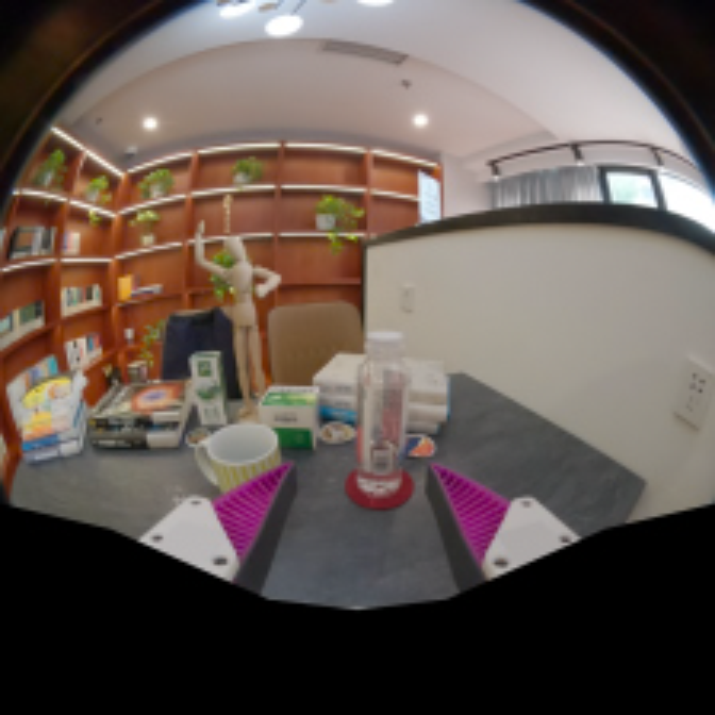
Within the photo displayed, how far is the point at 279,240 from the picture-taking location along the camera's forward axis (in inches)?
87.07

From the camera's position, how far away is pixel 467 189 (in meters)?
2.37

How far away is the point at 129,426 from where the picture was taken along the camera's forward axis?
350mm

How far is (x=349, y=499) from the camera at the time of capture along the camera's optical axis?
30.3 cm

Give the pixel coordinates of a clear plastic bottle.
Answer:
[384, 410]

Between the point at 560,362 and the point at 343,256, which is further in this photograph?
the point at 343,256

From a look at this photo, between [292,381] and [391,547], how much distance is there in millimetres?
863

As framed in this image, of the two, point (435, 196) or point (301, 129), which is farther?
point (301, 129)

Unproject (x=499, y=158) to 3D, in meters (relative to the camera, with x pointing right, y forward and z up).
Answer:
(1.337, 1.873, 1.887)

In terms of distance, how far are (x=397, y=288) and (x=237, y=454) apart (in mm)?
909

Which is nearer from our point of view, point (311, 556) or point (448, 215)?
point (311, 556)

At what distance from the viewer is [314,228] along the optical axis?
2271 millimetres

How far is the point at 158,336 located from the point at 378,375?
2514mm

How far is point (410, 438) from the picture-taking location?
16.89 inches

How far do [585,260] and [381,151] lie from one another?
2.43 m

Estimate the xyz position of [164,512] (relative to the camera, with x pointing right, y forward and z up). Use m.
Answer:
(-0.238, 0.232, -0.191)

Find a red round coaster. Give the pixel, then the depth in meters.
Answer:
(381,502), 0.291 meters

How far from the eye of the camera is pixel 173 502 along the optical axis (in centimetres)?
25.3

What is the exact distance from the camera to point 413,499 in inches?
11.79
